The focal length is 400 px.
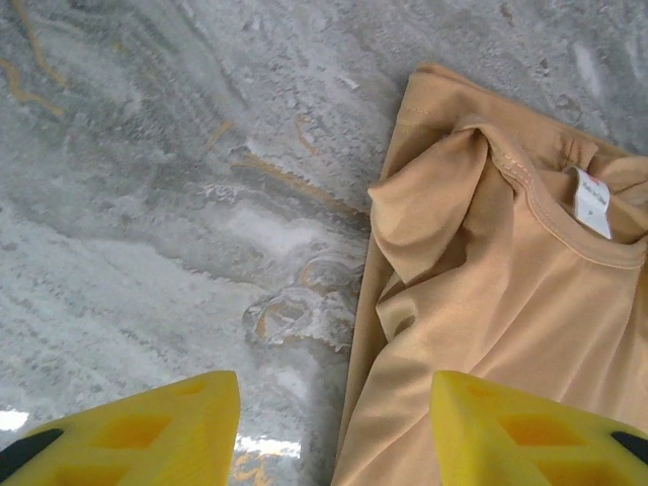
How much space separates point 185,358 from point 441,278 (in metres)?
0.100

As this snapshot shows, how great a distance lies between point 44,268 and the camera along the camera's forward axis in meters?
0.127

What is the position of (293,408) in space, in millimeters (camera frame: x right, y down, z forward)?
(-15, 70, 167)

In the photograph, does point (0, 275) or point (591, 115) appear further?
point (591, 115)

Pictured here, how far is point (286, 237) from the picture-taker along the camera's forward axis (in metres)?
0.158

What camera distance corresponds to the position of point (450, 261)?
0.153 meters

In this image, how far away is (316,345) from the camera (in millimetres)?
168

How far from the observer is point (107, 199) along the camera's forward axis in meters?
0.132

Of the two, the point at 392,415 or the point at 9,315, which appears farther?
the point at 392,415

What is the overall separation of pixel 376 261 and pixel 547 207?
76mm

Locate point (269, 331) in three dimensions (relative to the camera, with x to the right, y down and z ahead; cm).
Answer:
(-2.4, 3.5, 16.0)

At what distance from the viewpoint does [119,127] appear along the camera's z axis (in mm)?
131

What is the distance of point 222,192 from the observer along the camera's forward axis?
0.146 metres

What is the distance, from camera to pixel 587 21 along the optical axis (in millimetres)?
210

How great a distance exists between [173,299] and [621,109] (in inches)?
10.30

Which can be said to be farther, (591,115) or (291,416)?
(591,115)

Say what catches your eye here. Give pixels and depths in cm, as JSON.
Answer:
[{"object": "neckline label", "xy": [593, 201], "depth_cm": 18.4}]

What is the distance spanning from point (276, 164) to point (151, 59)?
55mm
